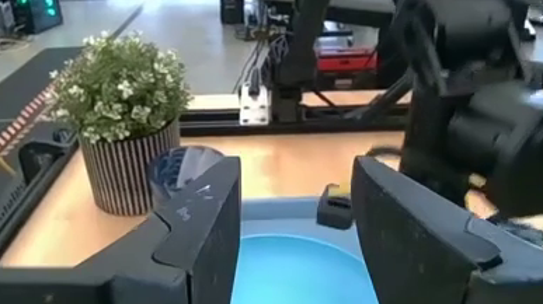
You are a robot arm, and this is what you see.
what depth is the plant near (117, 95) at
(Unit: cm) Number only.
53.3

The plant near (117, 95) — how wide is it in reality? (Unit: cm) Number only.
16.8

